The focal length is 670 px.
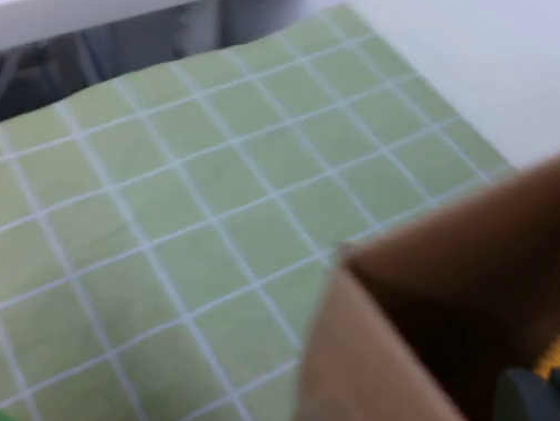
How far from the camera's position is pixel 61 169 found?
376mm

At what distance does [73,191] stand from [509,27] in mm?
257

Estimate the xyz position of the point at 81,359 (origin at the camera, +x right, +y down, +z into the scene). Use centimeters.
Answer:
(-9.2, 6.9, 30.8)

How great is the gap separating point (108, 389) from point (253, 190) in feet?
0.437

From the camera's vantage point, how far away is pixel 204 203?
36.7 cm

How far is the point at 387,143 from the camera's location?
402 mm

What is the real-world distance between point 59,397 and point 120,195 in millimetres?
116

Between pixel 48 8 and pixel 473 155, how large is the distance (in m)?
0.292

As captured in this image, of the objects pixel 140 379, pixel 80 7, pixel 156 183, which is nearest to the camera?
pixel 140 379

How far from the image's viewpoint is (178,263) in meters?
0.342

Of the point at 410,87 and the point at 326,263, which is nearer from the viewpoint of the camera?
the point at 326,263

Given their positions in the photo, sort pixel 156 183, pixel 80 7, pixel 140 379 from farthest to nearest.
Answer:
pixel 80 7 → pixel 156 183 → pixel 140 379

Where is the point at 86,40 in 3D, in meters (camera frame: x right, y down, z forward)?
(-0.134, -0.117, 0.472)

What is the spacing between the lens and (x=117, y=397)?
29.8cm

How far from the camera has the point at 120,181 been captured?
37.3 centimetres

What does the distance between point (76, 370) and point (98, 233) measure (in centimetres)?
7.7

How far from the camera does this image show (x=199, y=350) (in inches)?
12.34

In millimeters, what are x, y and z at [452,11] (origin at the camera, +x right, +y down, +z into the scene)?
(104, -119, 411)

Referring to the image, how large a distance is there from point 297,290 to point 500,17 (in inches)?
7.59

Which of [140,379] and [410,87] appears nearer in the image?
[140,379]

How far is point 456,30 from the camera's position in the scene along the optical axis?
16.22 inches

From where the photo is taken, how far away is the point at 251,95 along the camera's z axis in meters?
0.420

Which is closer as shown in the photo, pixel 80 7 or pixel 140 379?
pixel 140 379
